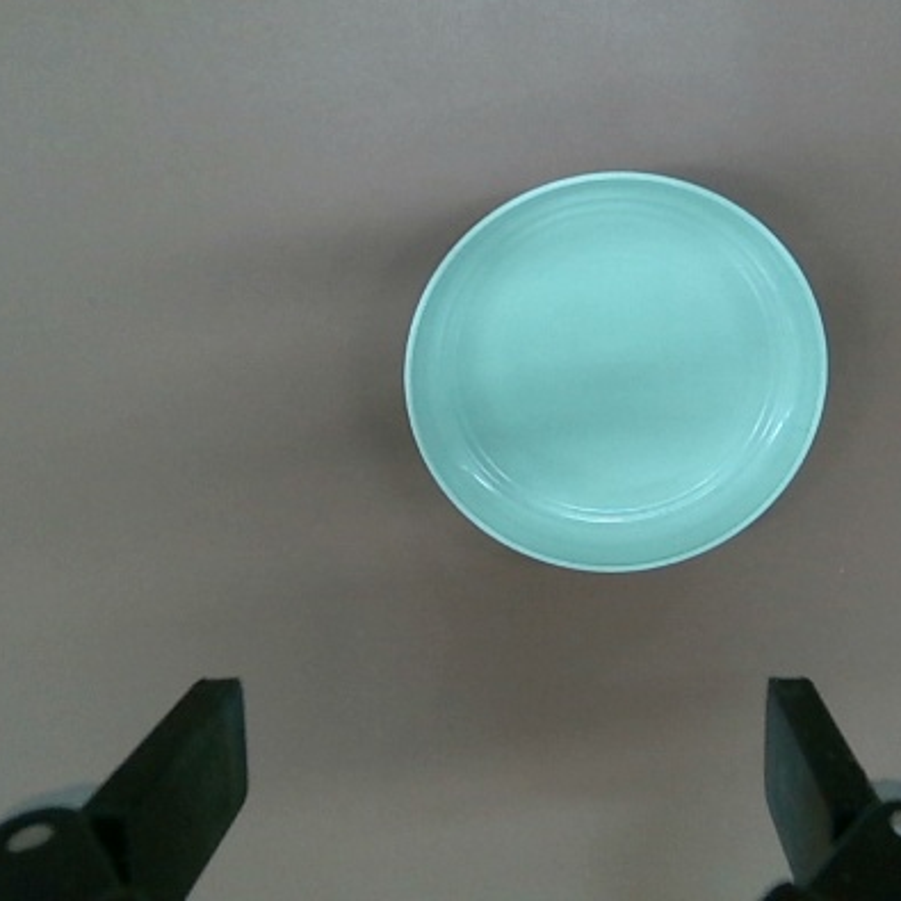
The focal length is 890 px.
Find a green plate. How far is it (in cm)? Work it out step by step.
Location: (614, 359)
Edge pixels: (469, 517), (761, 225)
Size in pixels = sqrt((761 - 469)**2 + (517 - 225)**2) = 413 px
Real size ~ 19.5 cm
Depth = focal length * real size / size in pixels = 890 * 19.5 / 413 = 42.0 cm
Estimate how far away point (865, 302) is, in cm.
43.2
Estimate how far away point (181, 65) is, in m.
0.390
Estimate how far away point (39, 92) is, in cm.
39.1
